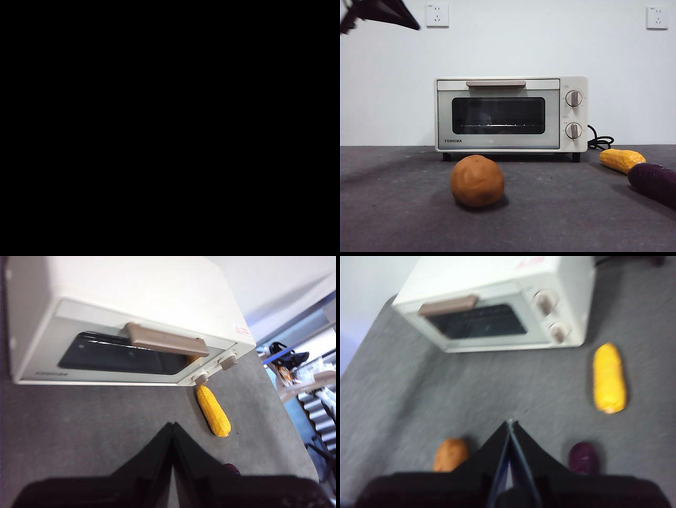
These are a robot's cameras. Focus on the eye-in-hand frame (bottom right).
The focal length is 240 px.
After a 20 inches push forward along its pointing axis, is the end effector still shy of the potato located at x=450, y=454? -> no
Based on this wrist cam shot, is the potato located at x=450, y=454 left of where the TCP is now? -> yes
